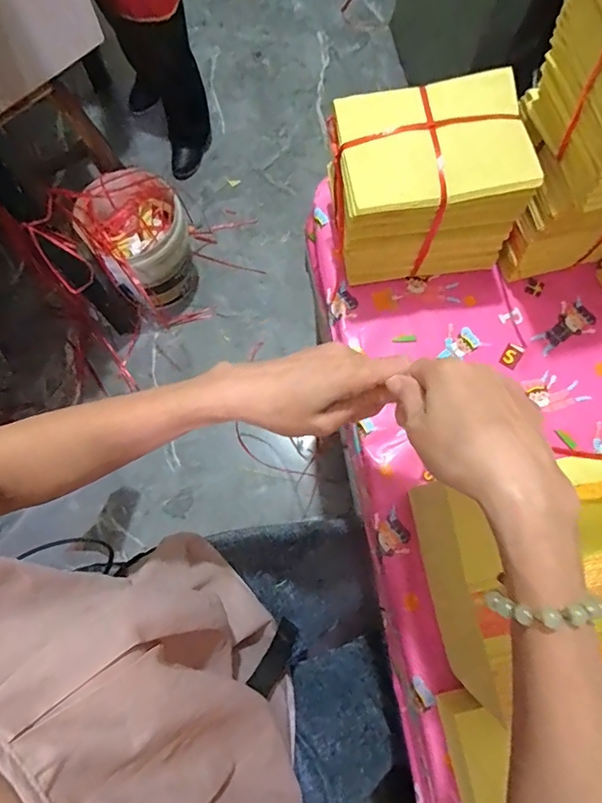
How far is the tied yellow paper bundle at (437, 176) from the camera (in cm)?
49.0
